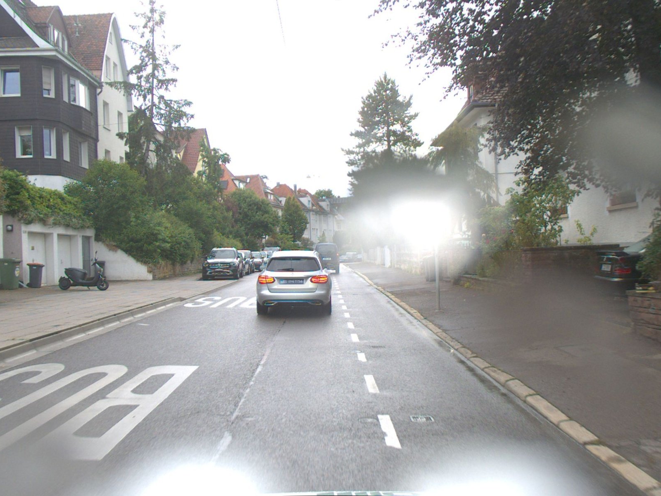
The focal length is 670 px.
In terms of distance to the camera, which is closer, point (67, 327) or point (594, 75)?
point (594, 75)

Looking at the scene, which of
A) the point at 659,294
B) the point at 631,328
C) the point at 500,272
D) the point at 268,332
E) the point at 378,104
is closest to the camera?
the point at 659,294

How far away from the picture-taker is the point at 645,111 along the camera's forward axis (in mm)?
7638

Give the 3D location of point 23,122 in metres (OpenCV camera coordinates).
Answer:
(-15.98, -6.25, 34.79)

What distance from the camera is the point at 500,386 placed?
24.1 ft

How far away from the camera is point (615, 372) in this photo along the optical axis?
707 cm

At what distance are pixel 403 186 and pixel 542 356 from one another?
60273 millimetres

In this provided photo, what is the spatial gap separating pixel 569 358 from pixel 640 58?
11.4 ft

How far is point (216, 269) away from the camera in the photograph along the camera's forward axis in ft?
112

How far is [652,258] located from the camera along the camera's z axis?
834cm

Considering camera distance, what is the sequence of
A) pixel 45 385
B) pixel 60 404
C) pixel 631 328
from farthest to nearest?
pixel 631 328 → pixel 45 385 → pixel 60 404

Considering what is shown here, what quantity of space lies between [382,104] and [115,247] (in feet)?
115

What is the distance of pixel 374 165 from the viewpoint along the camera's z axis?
61.8 metres

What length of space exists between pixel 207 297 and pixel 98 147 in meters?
24.8

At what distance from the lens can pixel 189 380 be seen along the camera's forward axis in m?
7.66

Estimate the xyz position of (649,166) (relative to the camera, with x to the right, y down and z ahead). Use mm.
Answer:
(3942, -959, 8210)

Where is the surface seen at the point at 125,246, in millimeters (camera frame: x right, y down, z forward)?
(-10303, -69, 33571)

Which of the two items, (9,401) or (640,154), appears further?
(640,154)

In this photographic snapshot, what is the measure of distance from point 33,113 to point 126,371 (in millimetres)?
30490

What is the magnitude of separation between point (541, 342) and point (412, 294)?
9.65m

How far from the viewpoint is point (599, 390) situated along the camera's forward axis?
254 inches

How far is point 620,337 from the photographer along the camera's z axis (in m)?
8.98

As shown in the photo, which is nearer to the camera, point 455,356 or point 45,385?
point 45,385
